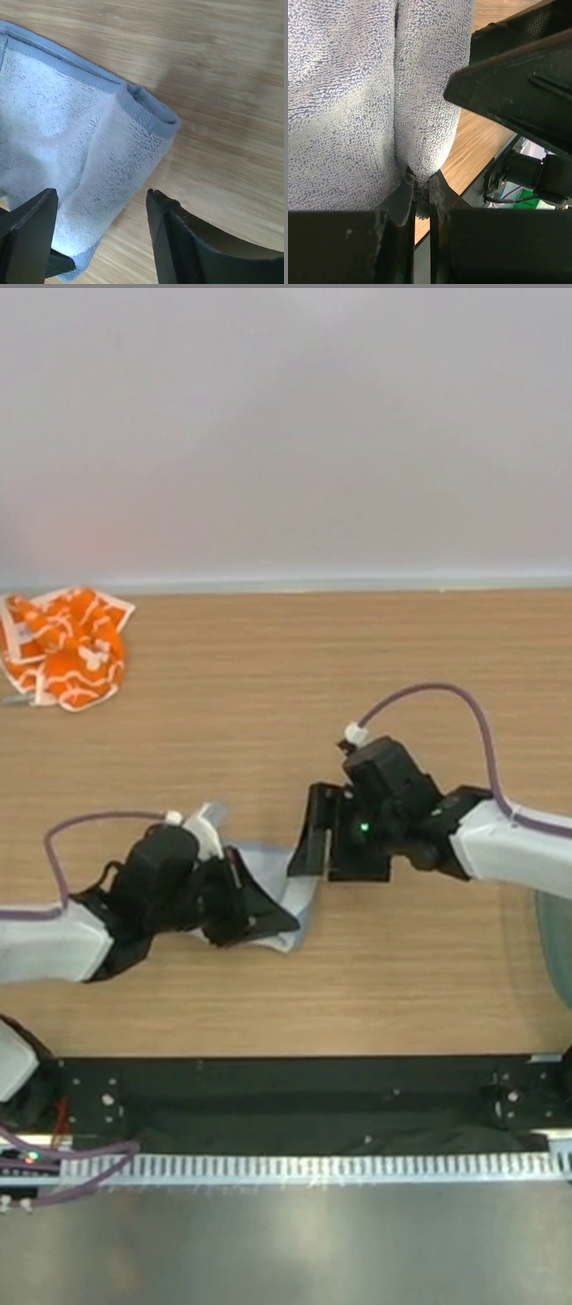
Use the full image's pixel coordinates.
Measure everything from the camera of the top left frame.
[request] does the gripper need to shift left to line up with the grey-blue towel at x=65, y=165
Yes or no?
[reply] yes
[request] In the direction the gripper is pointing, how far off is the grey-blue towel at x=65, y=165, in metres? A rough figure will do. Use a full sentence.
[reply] Measured along the approach axis, the fingertips are short of the grey-blue towel at x=65, y=165 by 0.04 m.
